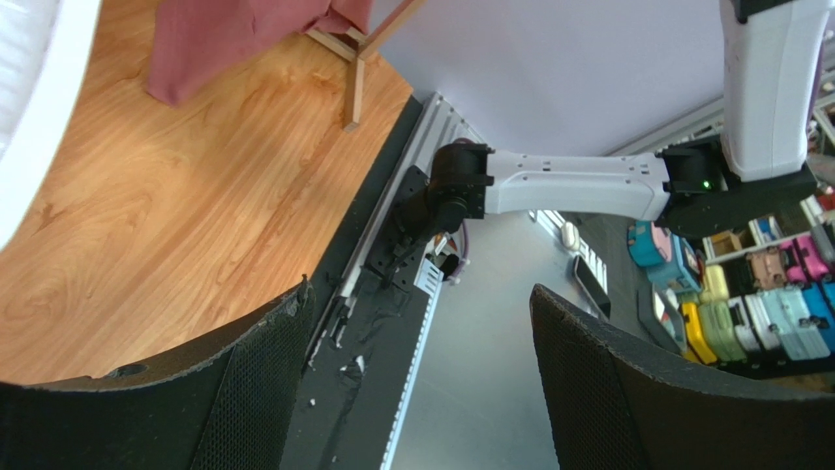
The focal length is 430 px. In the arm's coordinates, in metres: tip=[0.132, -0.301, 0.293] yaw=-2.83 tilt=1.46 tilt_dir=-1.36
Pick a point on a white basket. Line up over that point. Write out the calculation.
White basket: at (44, 77)
Going straight down, the gripper lands at: (189, 402)
Error right in the image ~ -0.144 m
Error up in the image ~ 0.122 m
Image right, in the arm's axes = (cos(yaw), sin(yaw)) = (cos(-2.83), sin(-2.83)) = (-0.952, -0.307)
Image up, in the arm's axes = (-sin(yaw), cos(yaw)) = (0.307, -0.952)
Move = error right * image right + error up * image up = -0.144 * (-0.952, -0.307) + 0.122 * (0.307, -0.952) = (0.175, -0.072) m
Goal = tip + move = (0.132, -0.301) + (0.175, -0.072) = (0.307, -0.373) m
Distance to move = sqrt(0.175**2 + (-0.072)**2) = 0.189 m
Lined up before the move (within 0.02 m)? 0.189 >= 0.02, so no
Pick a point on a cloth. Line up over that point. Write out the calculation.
Cloth: at (212, 33)
Going straight down, the gripper lands at: (189, 402)
Error right in the image ~ -0.086 m (as if seen from straight overhead; perspective puts the point's pixel right of the landing spot)
Error up in the image ~ 0.325 m
Image right, in the arm's axes = (cos(yaw), sin(yaw)) = (cos(-2.83), sin(-2.83)) = (-0.952, -0.307)
Image up, in the arm's axes = (-sin(yaw), cos(yaw)) = (0.307, -0.952)
Move = error right * image right + error up * image up = -0.086 * (-0.952, -0.307) + 0.325 * (0.307, -0.952) = (0.182, -0.283) m
Goal = tip + move = (0.132, -0.301) + (0.182, -0.283) = (0.314, -0.584) m
Distance to move = sqrt(0.182**2 + (-0.283)**2) = 0.336 m
Lined up before the move (within 0.02 m)? 0.336 >= 0.02, so no
